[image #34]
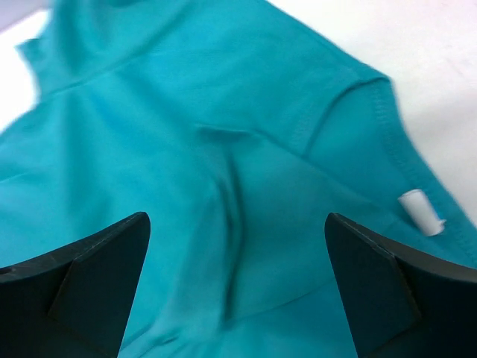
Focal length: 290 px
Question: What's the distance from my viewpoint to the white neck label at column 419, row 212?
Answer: Maybe 6.7 in.

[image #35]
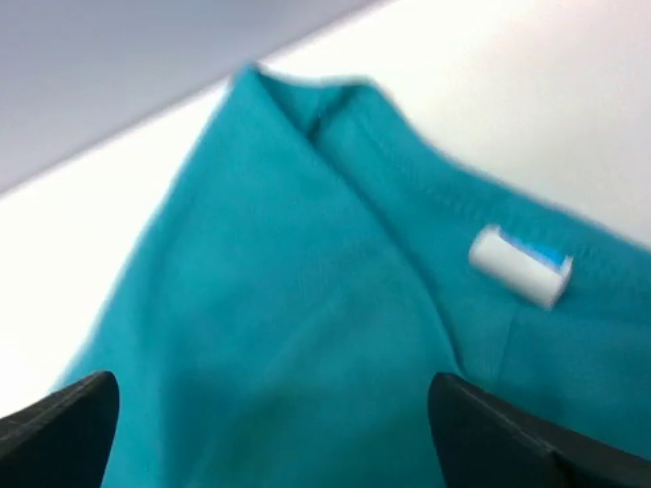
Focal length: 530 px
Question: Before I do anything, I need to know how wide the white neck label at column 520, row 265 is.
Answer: I'd say 0.5 in.

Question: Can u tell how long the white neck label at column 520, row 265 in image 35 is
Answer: Roughly 1.1 in at its longest.

